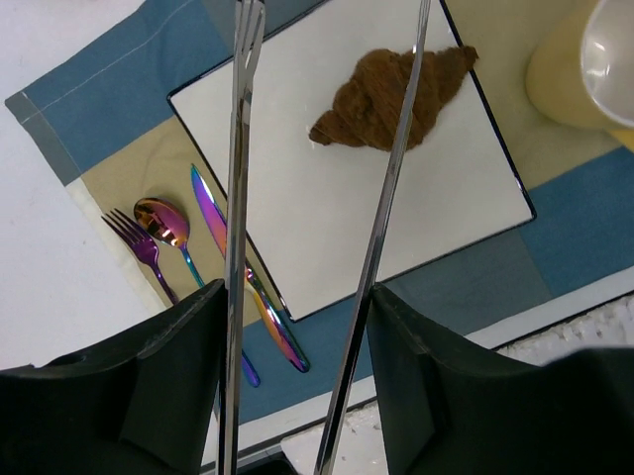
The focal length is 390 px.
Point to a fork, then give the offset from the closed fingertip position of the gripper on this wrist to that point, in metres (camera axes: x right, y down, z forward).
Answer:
(139,247), offset (-0.156, -0.013, 0.210)

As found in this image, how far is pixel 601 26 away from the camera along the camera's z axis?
0.800 ft

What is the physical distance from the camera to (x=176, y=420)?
9.4 cm

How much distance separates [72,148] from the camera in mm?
343

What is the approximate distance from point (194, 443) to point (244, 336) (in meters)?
0.27

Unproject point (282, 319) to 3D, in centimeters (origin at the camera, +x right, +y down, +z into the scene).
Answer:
(-2.8, 7.1, 36.4)

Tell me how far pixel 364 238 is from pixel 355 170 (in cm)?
5.6

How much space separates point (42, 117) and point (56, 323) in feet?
0.67

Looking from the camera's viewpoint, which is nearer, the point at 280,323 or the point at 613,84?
the point at 613,84

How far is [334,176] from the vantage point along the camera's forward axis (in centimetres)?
31.3

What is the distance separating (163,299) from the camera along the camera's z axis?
1.223 feet

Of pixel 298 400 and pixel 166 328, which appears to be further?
pixel 298 400

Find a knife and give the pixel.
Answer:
(224,247)

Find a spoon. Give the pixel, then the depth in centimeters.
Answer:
(162, 224), 33.4 centimeters

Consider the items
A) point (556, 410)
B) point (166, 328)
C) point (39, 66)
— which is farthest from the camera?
point (39, 66)

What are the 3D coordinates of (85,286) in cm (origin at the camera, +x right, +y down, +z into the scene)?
(-22.6, 4.3, 38.2)

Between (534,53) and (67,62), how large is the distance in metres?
0.37

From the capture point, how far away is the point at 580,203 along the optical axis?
0.30 m

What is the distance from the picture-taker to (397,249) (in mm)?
321

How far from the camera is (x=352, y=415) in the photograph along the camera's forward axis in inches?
15.11
